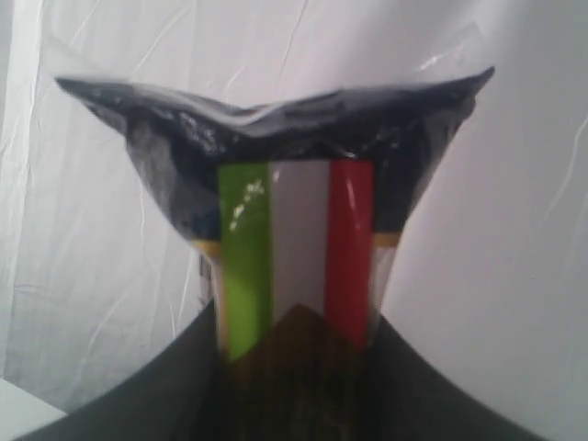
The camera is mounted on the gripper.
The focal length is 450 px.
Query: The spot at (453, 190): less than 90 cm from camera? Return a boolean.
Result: True
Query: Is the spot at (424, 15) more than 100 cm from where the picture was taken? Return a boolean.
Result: False
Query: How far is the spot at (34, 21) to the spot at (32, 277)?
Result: Around 41.6 cm
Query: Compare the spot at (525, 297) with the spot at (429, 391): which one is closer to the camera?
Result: The spot at (429, 391)
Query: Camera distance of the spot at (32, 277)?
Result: Around 76.5 cm
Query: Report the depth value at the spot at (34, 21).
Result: Around 72.3 cm
